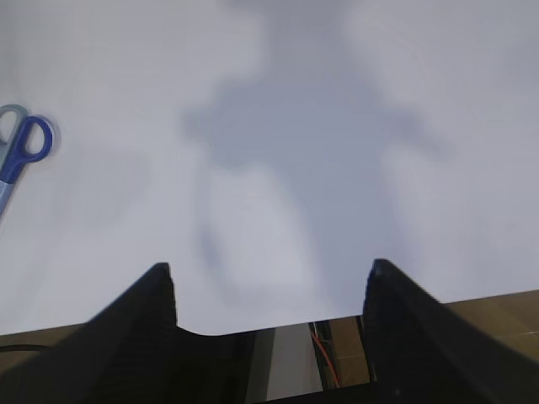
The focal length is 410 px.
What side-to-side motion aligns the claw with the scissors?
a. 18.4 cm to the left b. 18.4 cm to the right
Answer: a
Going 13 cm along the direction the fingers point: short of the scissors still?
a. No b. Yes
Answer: b
